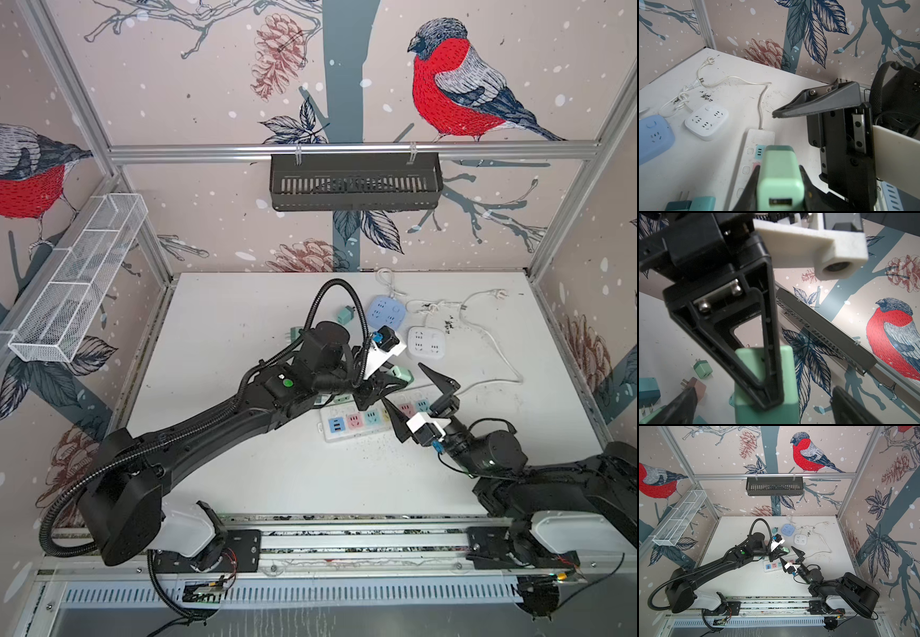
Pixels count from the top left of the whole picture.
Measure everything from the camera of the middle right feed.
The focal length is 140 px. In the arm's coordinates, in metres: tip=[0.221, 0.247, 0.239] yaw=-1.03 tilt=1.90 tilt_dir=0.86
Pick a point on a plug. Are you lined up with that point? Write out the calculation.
Plug: at (767, 417)
Spot straight below the gripper: (762, 392)
Gap right in the picture ≈ 0.008 m
Gap up in the picture ≈ -0.012 m
Picture right, in the arm's axes = (cos(yaw), sin(yaw)) = (cos(-1.03), sin(-1.03)) = (0.515, -0.857)
Picture up, in the arm's axes = (-sin(yaw), cos(yaw)) = (0.857, 0.515)
Move = gap right × picture right + gap up × picture up = 0.008 × (0.515, -0.857) + (-0.012) × (0.857, 0.515) = (-0.006, -0.013) m
New position = tip + move = (0.221, 0.247) + (-0.006, -0.013) = (0.215, 0.234) m
Distance to move = √((-0.006)² + (-0.013)²) = 0.014 m
Lined up (within 0.02 m)? 0.014 < 0.02, so yes
